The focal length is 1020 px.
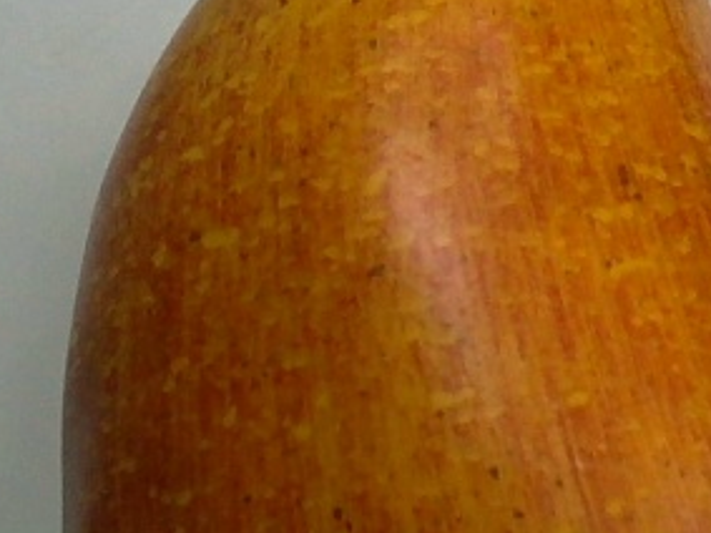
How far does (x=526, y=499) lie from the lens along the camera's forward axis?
55mm

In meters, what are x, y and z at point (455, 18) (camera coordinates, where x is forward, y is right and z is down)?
(0.067, 0.007, -0.016)

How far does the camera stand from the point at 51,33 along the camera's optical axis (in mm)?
149

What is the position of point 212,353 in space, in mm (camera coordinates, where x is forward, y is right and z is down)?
(61, -9, 5)

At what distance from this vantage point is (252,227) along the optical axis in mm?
63

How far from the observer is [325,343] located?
0.058 m

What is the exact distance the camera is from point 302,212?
6.2 cm

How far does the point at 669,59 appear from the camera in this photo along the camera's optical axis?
70 millimetres

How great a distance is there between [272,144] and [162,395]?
0.68 inches

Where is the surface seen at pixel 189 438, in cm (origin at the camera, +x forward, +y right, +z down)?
(6.0, -1.0, 1.0)

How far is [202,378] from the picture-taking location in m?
0.061

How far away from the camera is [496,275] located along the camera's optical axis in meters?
0.059

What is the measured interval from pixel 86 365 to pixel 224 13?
0.027 m

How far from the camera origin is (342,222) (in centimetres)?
6.1
